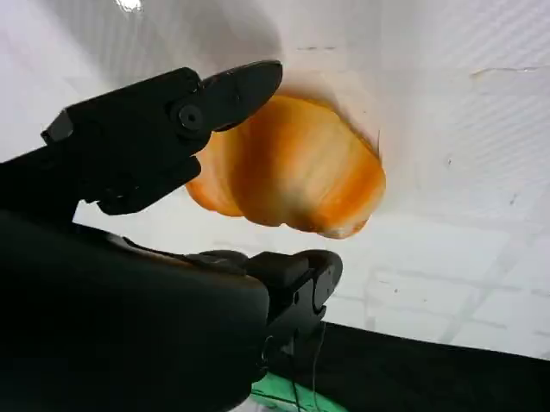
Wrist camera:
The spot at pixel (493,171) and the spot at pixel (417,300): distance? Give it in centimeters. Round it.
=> About 19cm apart.
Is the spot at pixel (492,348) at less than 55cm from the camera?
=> Yes
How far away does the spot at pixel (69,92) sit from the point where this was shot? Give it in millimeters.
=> I'd say 194mm.
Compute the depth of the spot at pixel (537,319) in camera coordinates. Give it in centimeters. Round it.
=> That's 28cm.
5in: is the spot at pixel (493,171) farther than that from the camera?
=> Yes
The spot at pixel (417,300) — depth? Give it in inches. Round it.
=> It's 12in away.
